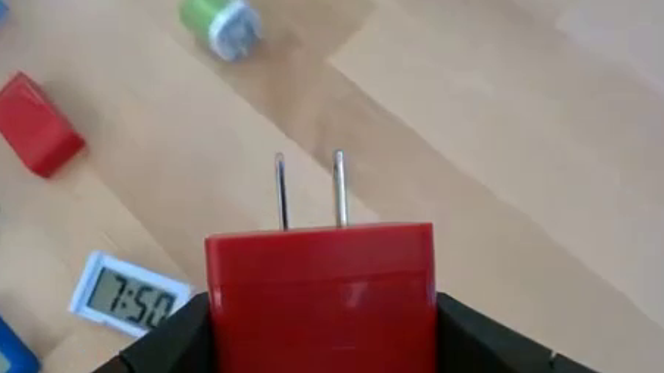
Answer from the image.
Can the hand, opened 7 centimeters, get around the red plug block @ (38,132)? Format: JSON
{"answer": true}
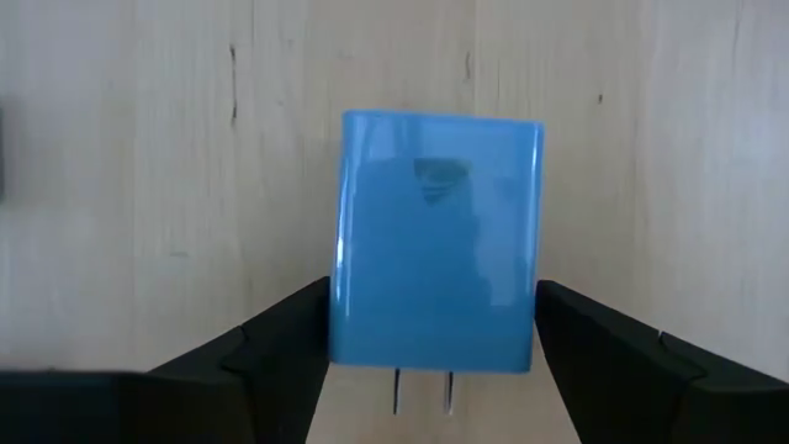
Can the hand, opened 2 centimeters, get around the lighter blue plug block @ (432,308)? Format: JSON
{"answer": false}
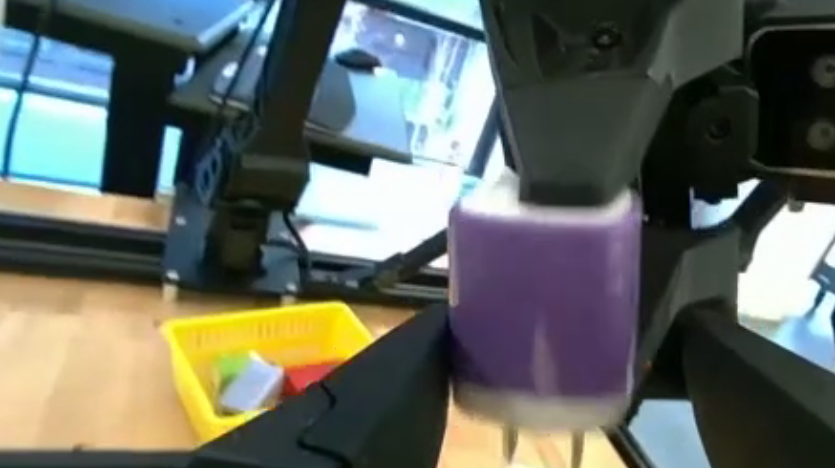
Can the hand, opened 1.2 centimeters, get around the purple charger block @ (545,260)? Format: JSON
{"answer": false}
